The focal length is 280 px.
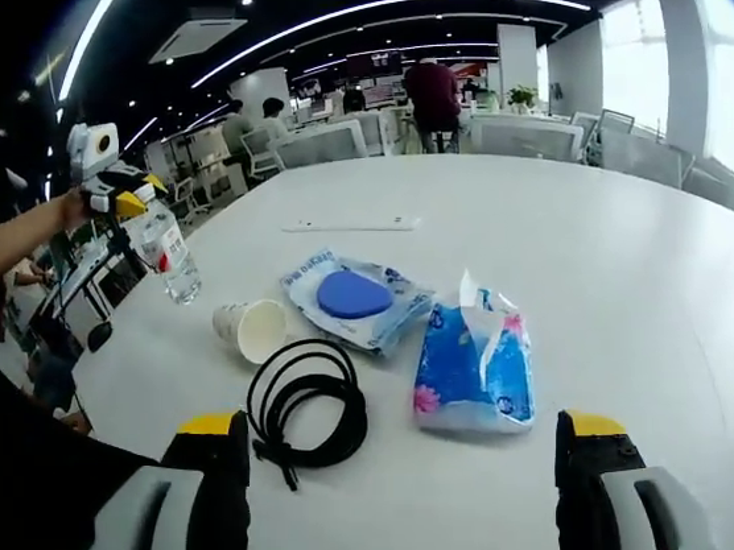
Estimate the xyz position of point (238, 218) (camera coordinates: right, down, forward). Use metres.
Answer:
(-0.412, -0.184, 0.814)

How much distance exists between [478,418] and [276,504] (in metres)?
0.200

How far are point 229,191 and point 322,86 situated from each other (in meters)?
2.215

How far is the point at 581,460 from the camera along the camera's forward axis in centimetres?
6.1

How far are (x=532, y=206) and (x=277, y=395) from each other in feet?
1.945

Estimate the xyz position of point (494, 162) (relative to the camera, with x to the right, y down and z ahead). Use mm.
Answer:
(416, -385, 816)

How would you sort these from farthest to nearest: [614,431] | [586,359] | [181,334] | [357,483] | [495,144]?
1. [495,144]
2. [181,334]
3. [586,359]
4. [357,483]
5. [614,431]

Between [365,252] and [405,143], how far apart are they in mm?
3023

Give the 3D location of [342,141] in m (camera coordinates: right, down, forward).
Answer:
(-0.116, -0.581, 1.120)

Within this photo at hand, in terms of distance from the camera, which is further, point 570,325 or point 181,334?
point 181,334

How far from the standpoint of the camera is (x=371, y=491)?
0.605ft

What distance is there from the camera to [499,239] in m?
0.439

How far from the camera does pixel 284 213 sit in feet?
2.429

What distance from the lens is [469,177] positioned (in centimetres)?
71.2

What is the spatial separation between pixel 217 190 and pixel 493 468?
16.341ft

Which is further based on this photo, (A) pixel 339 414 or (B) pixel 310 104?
(B) pixel 310 104

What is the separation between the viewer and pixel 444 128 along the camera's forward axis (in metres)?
2.448

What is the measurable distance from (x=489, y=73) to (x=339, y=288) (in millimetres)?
5249

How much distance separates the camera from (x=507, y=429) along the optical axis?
0.187 meters

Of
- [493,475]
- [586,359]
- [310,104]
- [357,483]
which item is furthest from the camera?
[310,104]

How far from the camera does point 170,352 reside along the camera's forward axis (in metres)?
0.374

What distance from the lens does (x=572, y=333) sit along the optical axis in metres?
0.259

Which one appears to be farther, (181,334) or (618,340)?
(181,334)
